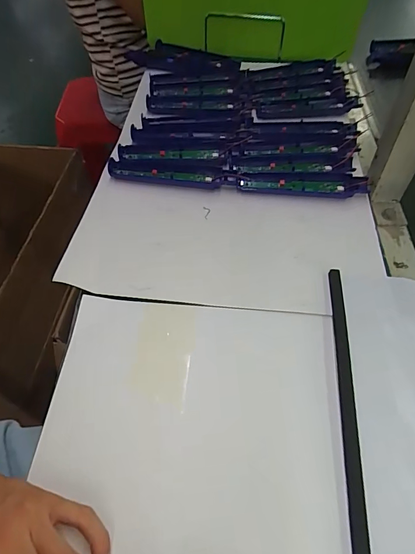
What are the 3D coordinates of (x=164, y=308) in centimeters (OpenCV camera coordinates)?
(-4.7, 3.4, 39.8)

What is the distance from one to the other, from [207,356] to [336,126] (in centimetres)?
44.6

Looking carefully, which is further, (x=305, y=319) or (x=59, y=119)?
(x=59, y=119)

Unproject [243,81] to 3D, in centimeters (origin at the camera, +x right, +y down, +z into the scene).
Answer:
(6.6, -35.9, 67.9)

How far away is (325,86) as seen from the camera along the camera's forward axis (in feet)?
2.24

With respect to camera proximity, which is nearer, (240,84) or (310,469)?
(310,469)

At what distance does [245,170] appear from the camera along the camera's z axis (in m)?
0.52

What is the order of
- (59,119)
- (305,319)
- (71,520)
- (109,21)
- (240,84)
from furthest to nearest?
(59,119) → (109,21) → (240,84) → (305,319) → (71,520)

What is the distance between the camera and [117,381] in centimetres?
35.7

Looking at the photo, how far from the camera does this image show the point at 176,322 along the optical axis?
390 mm

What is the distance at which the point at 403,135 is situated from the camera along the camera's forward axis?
42.6cm

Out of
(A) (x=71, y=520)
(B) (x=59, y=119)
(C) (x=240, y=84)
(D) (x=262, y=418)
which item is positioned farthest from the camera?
(B) (x=59, y=119)

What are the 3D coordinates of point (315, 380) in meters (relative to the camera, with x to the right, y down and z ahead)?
(0.102, 0.098, 0.350)

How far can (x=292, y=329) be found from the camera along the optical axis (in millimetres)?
383

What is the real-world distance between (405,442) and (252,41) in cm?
82.5

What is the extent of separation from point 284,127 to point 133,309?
39.3 cm

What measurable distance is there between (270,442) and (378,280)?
21.7cm

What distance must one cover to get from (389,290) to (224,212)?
21.8 centimetres

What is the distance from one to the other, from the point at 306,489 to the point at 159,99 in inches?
23.46

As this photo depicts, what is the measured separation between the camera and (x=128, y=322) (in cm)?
38.9

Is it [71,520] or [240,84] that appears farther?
[240,84]

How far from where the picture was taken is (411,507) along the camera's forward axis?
0.974 feet

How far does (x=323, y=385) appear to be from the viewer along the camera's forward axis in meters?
0.35
